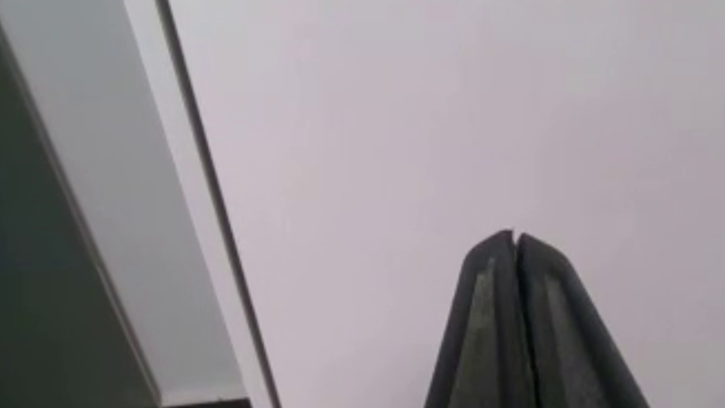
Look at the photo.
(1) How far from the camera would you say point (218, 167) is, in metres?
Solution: The camera is 0.294 metres from point (218, 167).
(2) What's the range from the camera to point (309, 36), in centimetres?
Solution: Approximately 26.5 centimetres.
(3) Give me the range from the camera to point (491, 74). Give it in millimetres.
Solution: Maybe 273 millimetres.
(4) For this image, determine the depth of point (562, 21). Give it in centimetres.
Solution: I'd say 26.2 centimetres.
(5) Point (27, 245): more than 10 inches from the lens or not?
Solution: yes
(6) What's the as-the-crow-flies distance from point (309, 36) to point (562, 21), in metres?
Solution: About 0.091 metres.
